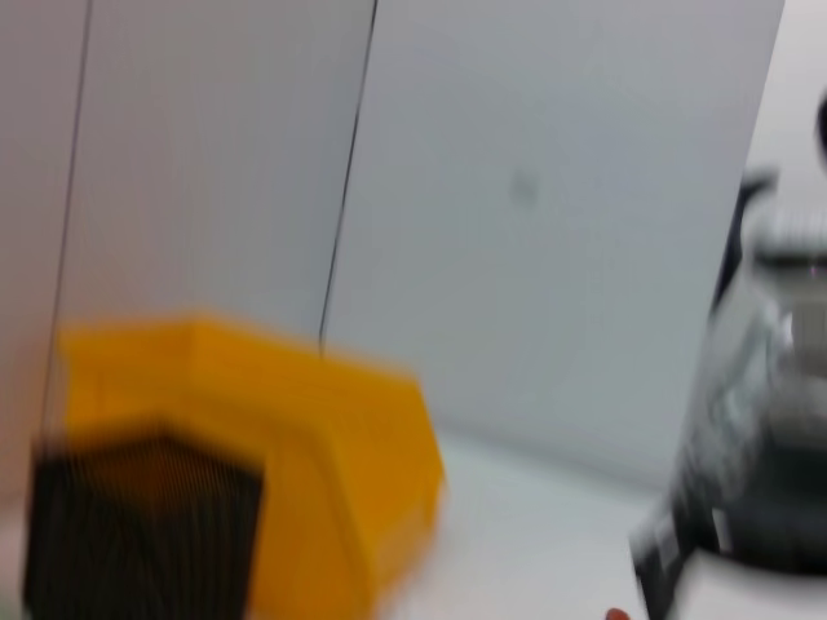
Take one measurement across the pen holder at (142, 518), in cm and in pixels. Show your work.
Actual size ≈ 9.6 cm
Edge pixels: (29, 526), (257, 526)
Size in pixels = 257 − 29 = 228 px
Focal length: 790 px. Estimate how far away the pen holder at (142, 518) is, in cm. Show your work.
Depth = focal length × actual size ÷ size in pixels = 790 × 9.6 ÷ 228 = 33.3 cm
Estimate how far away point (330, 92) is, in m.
0.80
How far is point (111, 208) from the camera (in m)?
0.54
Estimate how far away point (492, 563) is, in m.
0.55
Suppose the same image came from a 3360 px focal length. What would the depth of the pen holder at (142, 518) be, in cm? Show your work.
Depth = focal length × actual size ÷ size in pixels = 3360 × 9.6 ÷ 228 = 141.5 cm
